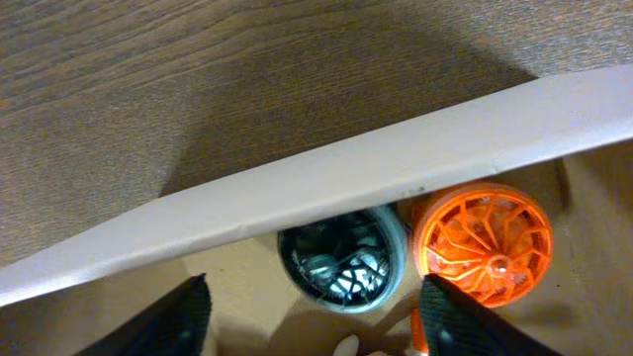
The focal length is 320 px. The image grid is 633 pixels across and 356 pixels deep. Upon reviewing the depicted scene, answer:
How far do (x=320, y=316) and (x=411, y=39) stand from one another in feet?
0.454

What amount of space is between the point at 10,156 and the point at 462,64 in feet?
0.754

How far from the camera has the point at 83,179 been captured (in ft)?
0.546

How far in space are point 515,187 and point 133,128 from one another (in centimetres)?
18.2

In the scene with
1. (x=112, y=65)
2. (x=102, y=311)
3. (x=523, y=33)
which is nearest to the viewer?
(x=523, y=33)

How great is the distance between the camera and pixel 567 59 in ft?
0.424

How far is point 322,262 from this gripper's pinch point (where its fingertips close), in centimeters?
3.3

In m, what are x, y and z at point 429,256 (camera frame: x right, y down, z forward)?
(0.044, 0.030, 0.126)

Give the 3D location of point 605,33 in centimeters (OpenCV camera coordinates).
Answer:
(11.4, -5.8, 12.6)

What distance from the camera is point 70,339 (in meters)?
0.189

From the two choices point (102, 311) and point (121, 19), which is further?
point (102, 311)

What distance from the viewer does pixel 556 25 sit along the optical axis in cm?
12.7

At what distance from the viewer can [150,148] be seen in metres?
0.158

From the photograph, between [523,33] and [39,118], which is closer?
[523,33]

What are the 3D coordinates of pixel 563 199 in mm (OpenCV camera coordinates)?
(108, 9, 140)

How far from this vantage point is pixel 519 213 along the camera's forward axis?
12.0cm

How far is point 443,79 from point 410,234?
68mm

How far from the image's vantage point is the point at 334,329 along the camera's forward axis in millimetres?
165

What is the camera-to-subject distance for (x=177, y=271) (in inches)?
6.69

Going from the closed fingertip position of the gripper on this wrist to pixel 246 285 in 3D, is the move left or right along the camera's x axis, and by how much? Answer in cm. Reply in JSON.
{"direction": "left", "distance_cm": 3.6}

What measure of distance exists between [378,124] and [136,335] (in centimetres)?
11.6

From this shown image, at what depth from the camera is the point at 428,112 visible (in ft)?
0.458

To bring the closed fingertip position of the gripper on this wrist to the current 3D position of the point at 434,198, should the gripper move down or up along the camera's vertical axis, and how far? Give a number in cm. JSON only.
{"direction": "up", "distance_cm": 2.6}

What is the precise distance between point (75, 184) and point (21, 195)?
3.5 centimetres

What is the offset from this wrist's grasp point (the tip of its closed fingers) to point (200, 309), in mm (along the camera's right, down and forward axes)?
(-32, 3, -6)

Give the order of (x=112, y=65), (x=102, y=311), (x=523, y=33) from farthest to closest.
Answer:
(x=102, y=311) > (x=112, y=65) > (x=523, y=33)
